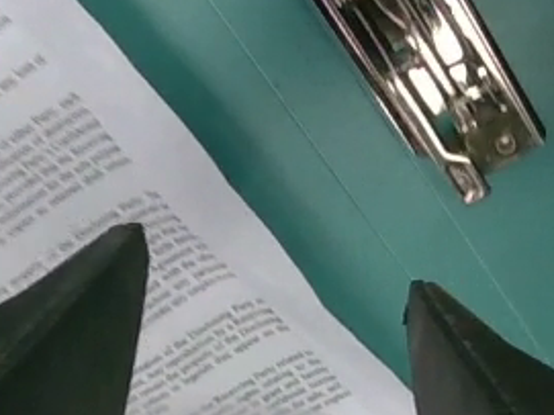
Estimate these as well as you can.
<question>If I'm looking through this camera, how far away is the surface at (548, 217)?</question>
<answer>Around 235 mm.</answer>
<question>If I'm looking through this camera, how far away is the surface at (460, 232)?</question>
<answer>Around 239 mm.</answer>
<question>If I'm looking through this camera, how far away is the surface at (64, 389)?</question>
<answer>Around 107 mm.</answer>
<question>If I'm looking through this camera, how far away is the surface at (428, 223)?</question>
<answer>Around 237 mm.</answer>
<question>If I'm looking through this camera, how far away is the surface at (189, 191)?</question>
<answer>Around 232 mm.</answer>
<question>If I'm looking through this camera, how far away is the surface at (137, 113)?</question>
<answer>Around 221 mm.</answer>
